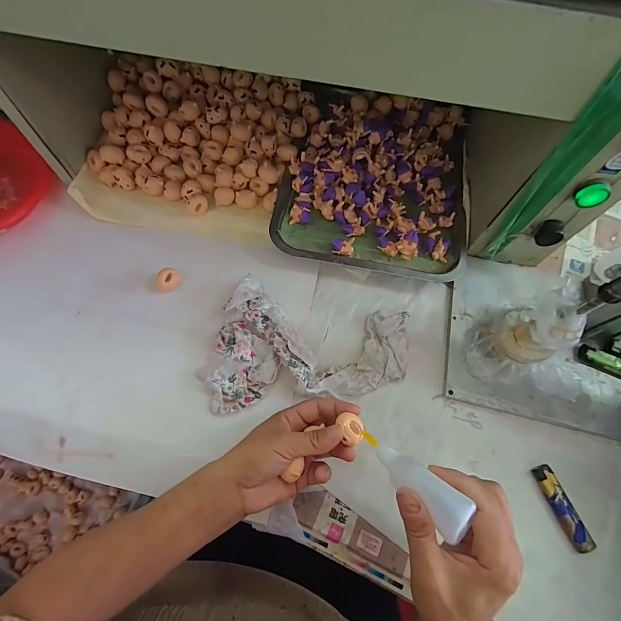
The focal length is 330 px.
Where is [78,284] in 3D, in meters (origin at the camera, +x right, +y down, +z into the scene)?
(-0.295, -0.033, 0.423)

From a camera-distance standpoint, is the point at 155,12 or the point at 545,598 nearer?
the point at 545,598

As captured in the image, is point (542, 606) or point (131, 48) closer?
point (542, 606)

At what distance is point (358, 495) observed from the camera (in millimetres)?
348

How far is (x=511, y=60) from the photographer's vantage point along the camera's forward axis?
502 millimetres

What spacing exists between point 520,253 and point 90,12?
0.616m

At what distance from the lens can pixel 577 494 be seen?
35.4cm

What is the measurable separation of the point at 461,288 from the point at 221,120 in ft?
1.346

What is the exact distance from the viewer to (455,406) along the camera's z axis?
390mm

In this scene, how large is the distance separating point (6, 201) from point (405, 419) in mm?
591

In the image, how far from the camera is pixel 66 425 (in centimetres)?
36.0

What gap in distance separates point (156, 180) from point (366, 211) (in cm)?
29.3

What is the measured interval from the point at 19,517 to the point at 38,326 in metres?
0.651

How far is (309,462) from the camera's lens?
0.329m

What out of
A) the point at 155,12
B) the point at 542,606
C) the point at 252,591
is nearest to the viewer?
the point at 542,606

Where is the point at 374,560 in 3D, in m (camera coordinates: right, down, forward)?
(0.063, 0.246, 0.328)

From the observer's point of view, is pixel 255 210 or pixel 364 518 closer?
pixel 364 518

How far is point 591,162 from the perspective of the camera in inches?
12.35

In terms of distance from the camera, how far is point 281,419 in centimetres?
33.6

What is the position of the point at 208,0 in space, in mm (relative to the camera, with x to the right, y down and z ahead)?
(-144, -439, 471)

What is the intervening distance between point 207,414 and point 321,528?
0.551 feet

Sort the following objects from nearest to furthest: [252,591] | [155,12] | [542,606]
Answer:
[542,606], [252,591], [155,12]

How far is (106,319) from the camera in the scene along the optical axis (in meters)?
0.411
